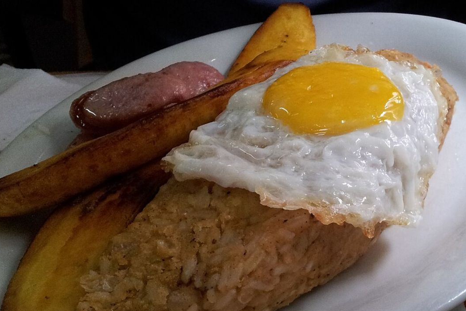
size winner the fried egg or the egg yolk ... the fried egg
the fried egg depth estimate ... 23 centimeters
